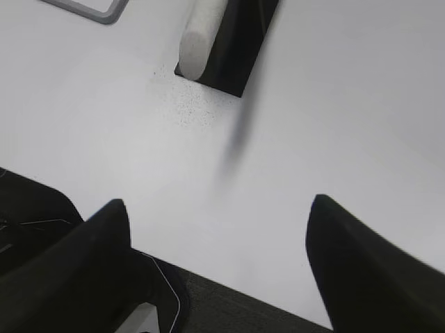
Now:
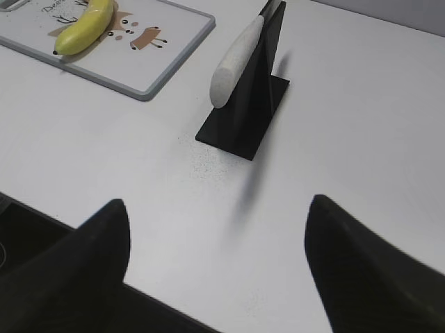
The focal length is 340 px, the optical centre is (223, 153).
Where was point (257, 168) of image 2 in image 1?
[247, 105]
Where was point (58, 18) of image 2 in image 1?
out of view
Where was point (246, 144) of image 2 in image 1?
[233, 77]
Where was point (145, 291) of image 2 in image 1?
[140, 249]
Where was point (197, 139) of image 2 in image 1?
[176, 73]
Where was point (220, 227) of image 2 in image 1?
[210, 179]
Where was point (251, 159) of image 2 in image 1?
[240, 95]
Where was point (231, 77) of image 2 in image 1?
[205, 43]
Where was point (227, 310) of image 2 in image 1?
[220, 261]
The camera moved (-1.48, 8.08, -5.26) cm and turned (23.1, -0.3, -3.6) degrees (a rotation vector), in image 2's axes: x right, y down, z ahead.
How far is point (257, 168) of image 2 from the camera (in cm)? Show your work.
Match in image 1: (247, 105)
Lens distortion: small
Corrected for the turn = (247, 105) rotated by (-23.1, 0.3, 3.6) degrees = (248, 246)
Parallax in y = 246 − 168 = 78 px
Pixels from centre = 246 − 153 = 93 px
Depth = (focal length × move down − pixels from centre × move ahead) / parallax = (340 × 8.08 − 93 × (-5.26)) / 78 = (2747.2 − (-489.18)) / 78 = 3236.38 / 78 = 41.5 cm
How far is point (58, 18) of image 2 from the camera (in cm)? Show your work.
Match in image 1: out of view, so can't triangulate
Depth by eye ≈ 55.9 cm
